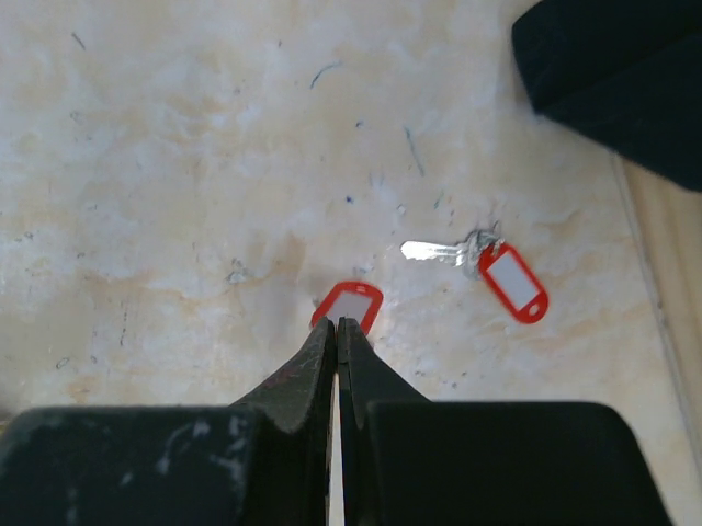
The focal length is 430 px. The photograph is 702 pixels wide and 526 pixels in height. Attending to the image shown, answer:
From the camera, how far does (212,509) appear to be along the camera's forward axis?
29mm

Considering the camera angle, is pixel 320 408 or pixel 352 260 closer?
pixel 320 408

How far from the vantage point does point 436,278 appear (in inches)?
8.44

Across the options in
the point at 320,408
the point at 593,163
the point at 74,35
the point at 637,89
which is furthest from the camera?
the point at 593,163

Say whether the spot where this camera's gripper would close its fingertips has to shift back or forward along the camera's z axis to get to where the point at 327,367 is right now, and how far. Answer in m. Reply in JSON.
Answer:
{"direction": "back", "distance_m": 0.050}

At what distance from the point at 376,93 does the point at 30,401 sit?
21.1 centimetres

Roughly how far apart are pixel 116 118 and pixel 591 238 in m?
0.238

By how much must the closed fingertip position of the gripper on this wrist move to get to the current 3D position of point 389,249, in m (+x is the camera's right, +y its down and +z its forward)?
(0.023, -0.029, 0.060)

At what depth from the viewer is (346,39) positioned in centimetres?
19.6

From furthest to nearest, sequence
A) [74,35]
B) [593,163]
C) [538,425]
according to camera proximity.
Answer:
[593,163] → [74,35] → [538,425]

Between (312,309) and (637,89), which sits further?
(312,309)

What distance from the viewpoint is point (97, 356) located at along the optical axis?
0.633ft

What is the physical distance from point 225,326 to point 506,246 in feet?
0.469

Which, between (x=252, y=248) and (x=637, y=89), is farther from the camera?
(x=252, y=248)

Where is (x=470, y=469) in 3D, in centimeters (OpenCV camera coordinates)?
(0.9, 1.5, 3.1)

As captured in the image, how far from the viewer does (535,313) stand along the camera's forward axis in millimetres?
224

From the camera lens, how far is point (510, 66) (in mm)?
209

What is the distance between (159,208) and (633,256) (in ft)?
0.796

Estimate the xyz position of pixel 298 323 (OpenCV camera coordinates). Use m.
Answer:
(-0.025, 0.027, 0.206)

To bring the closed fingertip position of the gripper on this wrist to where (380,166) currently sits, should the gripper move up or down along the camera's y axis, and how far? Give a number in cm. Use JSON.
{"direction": "up", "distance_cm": 6.8}

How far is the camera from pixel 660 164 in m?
0.174

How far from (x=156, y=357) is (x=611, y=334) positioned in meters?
0.236

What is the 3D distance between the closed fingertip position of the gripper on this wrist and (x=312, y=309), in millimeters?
59

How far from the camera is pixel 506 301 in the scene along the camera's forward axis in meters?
0.220

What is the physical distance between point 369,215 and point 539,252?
0.092 metres

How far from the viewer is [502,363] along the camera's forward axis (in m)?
0.225

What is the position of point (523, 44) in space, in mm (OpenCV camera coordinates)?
(79, -101, 194)
